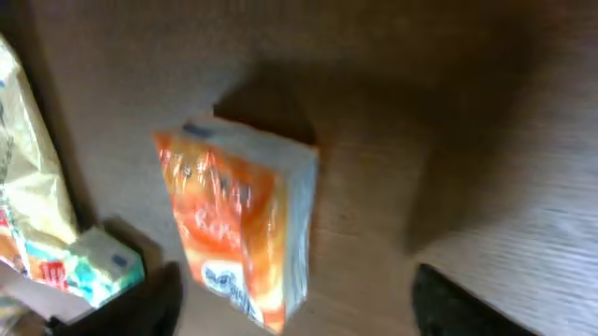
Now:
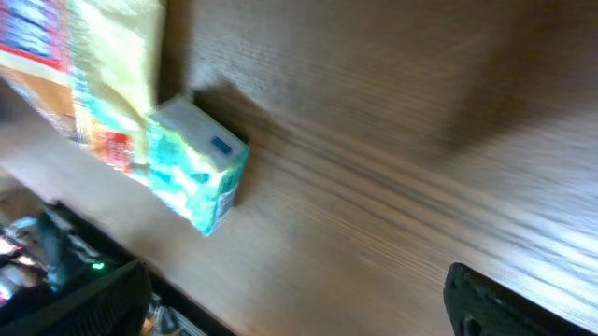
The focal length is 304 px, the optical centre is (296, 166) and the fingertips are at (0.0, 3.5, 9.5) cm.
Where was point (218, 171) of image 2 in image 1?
[113, 280]
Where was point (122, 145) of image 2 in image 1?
[59, 271]
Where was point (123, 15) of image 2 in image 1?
[31, 187]
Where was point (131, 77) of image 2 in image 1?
[51, 221]
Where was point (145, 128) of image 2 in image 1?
[67, 256]
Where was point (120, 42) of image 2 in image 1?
[35, 202]
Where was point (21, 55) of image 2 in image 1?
out of view
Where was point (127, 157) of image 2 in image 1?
[64, 279]
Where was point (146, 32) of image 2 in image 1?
[51, 193]
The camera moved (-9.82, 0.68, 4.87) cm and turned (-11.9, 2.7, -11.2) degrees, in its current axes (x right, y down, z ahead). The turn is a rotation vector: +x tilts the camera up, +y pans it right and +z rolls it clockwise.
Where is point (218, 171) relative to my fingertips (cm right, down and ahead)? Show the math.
Same point in image 1: (113, 280)
Lens distortion: small
Corrected for the turn = (113, 280) rotated by (11.9, -2.7, 11.2) degrees = (89, 177)
Shift in x = 89 - 218 = -129 px
Pixels from centre = 89 - 296 = -207 px
Depth = (focal length × move right - pixels from centre × move ahead) / shift = (304 × (-9.82) - (-207) × 4.87) / (-129) = (-2985.28 - (-1008.09)) / (-129) = -1977.19 / (-129) = 15.3 cm
Right of the camera = (x - centre x) × depth / focal length = (218 - 296) × 15.3 / 304 = -3.9 cm
Down from the camera = (y - centre y) × depth / focal length = (171 - 166) × 15.3 / 304 = 0.3 cm
From the fingertips = (right, down, depth) - fingertips = (-3.9, 0.3, 15.3) - (0.0, 3.5, 9.5) = (-3.9, -3.2, 5.8) cm
Would the fingertips close on that exact spot? no
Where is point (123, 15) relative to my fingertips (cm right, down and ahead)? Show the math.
Same point in image 1: (31, 187)
Lens distortion: small
Corrected for the turn = (31, 187) rotated by (11.9, -2.7, 11.2) degrees = (5, 66)
Shift in x = 5 - 123 = -118 px
Pixels from centre = 5 - 296 = -291 px
Depth = (focal length × move right - pixels from centre × move ahead) / shift = (304 × (-9.82) - (-291) × 4.87) / (-118) = (-2985.28 - (-1417.17)) / (-118) = -1568.11 / (-118) = 13.3 cm
Right of the camera = (x - centre x) × depth / focal length = (123 - 296) × 13.3 / 304 = -7.6 cm
Down from the camera = (y - centre y) × depth / focal length = (15 - 166) × 13.3 / 304 = -6.6 cm
From the fingertips = (right, down, depth) - fingertips = (-7.6, -6.6, 13.3) - (0.0, 3.5, 9.5) = (-7.6, -10.1, 3.8) cm
Would the fingertips close on that exact spot? no
